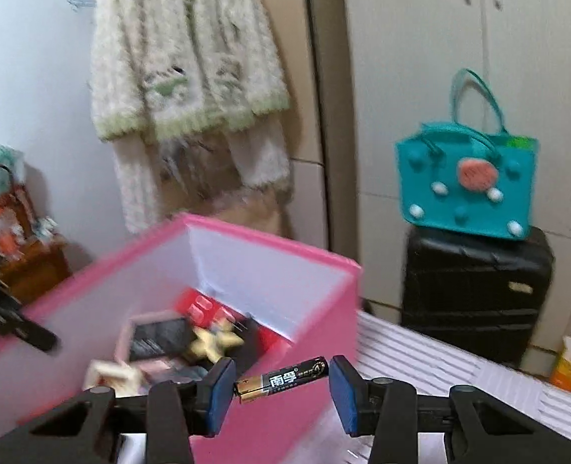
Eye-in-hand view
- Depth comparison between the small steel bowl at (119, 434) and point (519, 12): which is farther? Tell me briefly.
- I can't spot any small steel bowl.
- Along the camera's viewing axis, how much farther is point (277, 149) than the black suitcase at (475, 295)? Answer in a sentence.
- Point (277, 149) sits deeper in the scene than the black suitcase at (475, 295), by 52.4 centimetres.
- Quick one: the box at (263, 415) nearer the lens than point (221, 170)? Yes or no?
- yes
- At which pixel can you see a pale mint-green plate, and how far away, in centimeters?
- The camera can't see the pale mint-green plate from here.
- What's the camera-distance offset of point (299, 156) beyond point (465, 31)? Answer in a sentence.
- The difference in camera distance, point (299, 156) minus point (465, 31), is 58.4 centimetres.
